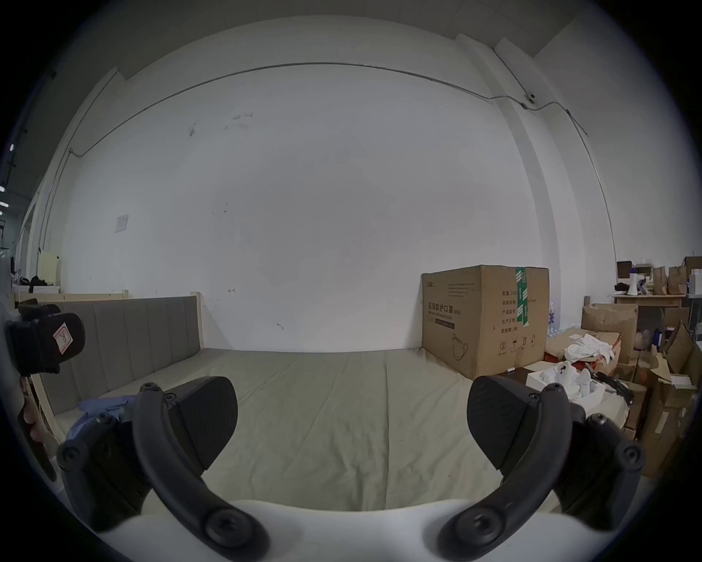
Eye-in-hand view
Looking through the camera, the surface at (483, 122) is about 4.7 feet away.
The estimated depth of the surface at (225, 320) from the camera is 3.9 feet.
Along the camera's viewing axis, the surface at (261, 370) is 2.9 feet out.
